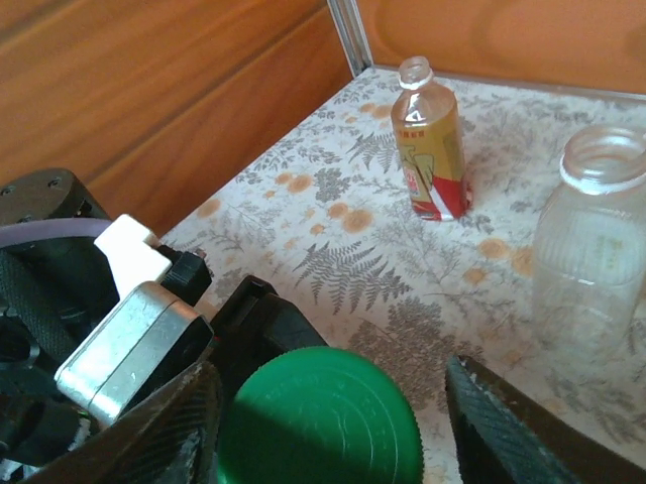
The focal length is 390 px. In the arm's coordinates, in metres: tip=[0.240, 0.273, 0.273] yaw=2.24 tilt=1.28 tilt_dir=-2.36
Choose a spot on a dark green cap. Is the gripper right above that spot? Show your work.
Dark green cap: pixel (318, 417)
Spot straight below the gripper: (332, 377)
Offset right in the picture ~ 0.000 m
Offset up in the picture ~ -0.013 m
Picture right, in the arm's axes = (cos(yaw), sin(yaw)) = (cos(2.24), sin(2.24)) = (-0.620, 0.784)
Picture up, in the arm's axes = (-sin(yaw), cos(yaw)) = (-0.784, -0.620)
Move = offset right * picture right + offset up * picture up = 0.000 * (-0.620, 0.784) + (-0.013) * (-0.784, -0.620) = (0.010, 0.008) m
New position = tip + move = (0.240, 0.273) + (0.010, 0.008) = (0.250, 0.281) m
Length of the move = sqrt(0.010**2 + 0.008**2) = 0.013 m
Lined up (within 0.02 m)? 0.013 < 0.02, so yes
